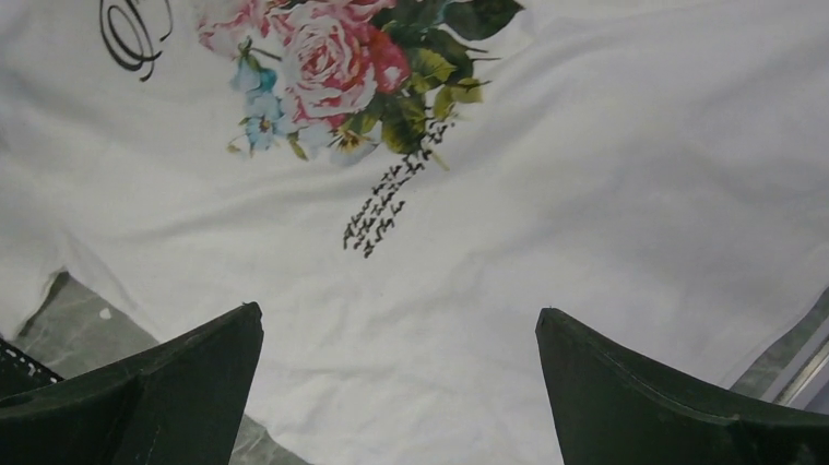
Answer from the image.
The left/right gap between the gripper fingers and the garment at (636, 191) measures 138 mm right.
Only counting the approach direction, the garment is forward of the fingertip plane by 133 mm.
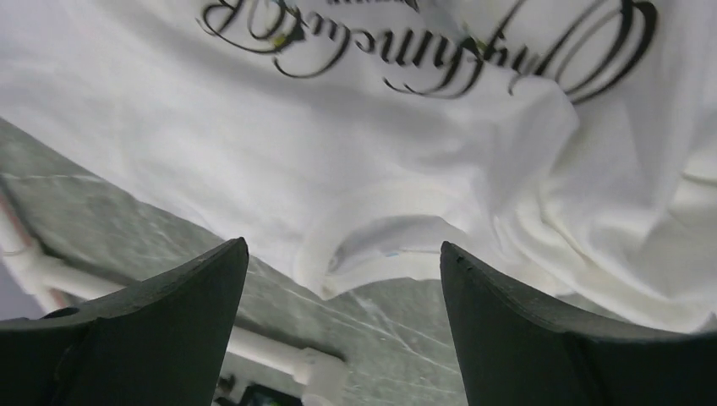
The left/right gap between the gripper fingers and the garment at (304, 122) measures 26 mm left.
Only counting the approach direction, the garment is forward of the fingertip plane by 94 mm.
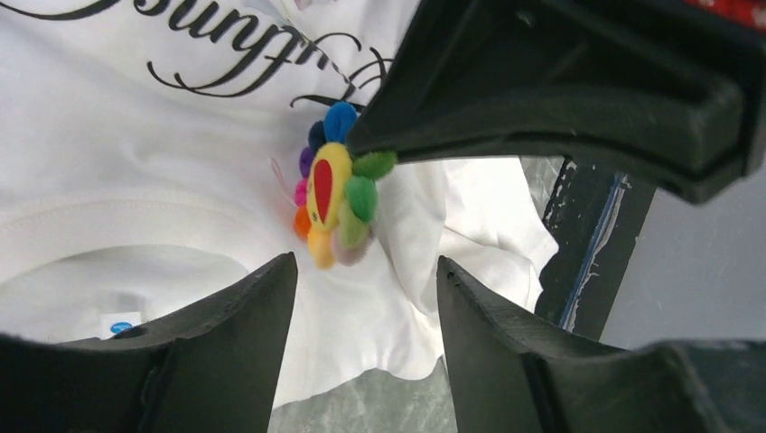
The left/right gap between the gripper fingers and the white cotton T-shirt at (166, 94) measures 92 mm left.
Only counting the approach direction, the white cotton T-shirt is forward of the fingertip plane by 72 mm.
